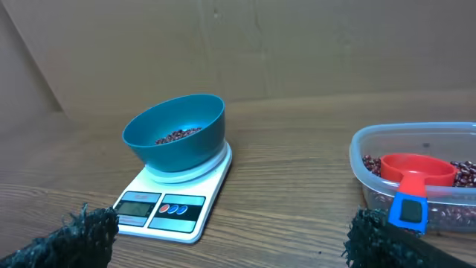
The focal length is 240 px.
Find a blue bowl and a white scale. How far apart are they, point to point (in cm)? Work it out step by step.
Blue bowl: at (194, 111), depth ≈ 46.4 cm
White scale: at (164, 203), depth ≈ 34.4 cm
Offset across the image ≈ 14.4 cm
Depth offset = 46.4 - 34.4 = 12.0 cm
Straight-line distance = sqrt(offset across the image^2 + depth offset^2) = sqrt(14.4^2 + 12.0^2) = 18.7 cm
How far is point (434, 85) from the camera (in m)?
0.511
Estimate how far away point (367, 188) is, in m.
0.261
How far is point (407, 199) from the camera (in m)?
0.193
